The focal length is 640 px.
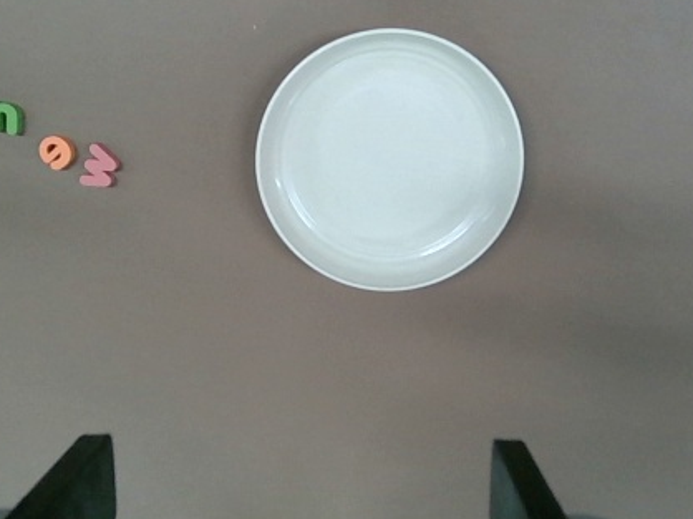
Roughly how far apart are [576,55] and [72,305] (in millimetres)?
458

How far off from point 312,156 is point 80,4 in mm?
207

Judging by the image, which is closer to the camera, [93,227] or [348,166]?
[348,166]

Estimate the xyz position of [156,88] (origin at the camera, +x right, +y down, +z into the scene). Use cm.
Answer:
(-14.6, -13.2, 48.7)

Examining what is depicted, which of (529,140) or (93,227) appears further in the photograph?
(93,227)

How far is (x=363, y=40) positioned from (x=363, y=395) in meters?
0.301

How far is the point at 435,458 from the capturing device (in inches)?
23.20

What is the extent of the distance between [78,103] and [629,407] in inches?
20.51

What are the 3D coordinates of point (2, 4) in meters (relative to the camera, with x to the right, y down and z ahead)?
(-0.259, -0.192, 0.470)

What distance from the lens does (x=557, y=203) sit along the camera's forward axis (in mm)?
500

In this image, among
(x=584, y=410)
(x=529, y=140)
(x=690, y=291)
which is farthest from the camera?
(x=584, y=410)

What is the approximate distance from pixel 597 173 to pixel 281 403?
33.0 centimetres

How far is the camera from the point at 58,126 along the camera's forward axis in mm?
502

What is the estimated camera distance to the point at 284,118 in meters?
0.472

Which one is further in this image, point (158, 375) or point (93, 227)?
point (158, 375)

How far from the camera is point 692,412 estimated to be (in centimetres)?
55.6

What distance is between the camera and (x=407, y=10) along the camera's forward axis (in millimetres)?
456

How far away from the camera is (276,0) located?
459 millimetres

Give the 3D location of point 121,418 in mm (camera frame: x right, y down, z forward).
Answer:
(-205, 145, 596)

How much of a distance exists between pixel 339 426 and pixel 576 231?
26.7 centimetres

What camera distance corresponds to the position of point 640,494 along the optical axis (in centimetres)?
58.8

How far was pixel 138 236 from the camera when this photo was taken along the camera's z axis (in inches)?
20.91

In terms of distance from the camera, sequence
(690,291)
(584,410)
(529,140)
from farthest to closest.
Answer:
1. (584,410)
2. (690,291)
3. (529,140)
